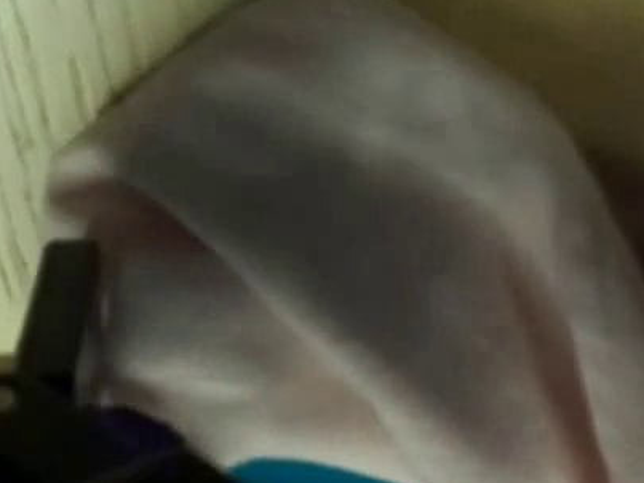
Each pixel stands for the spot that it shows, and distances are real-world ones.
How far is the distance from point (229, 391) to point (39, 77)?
0.056m

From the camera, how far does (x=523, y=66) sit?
0.560 ft

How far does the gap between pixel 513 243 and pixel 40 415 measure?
0.077 m

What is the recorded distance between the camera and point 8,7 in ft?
0.569

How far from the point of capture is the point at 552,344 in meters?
0.167

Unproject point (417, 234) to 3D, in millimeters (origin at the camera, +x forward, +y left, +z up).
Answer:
(165, -13, 1)

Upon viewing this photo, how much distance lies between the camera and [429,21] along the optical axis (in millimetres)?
169

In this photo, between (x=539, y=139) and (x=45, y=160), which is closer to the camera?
(x=539, y=139)

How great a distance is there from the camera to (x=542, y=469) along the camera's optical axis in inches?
6.62

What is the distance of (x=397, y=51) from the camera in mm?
162

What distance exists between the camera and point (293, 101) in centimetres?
16.4

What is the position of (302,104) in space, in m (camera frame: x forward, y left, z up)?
(0.164, 0.003, 0.019)

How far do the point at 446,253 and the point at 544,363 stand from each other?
0.067 feet

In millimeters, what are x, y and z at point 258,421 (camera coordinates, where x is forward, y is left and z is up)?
(179, 10, -27)

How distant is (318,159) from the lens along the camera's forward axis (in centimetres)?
16.5

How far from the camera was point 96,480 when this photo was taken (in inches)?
3.81

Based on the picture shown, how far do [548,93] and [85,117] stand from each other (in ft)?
0.230
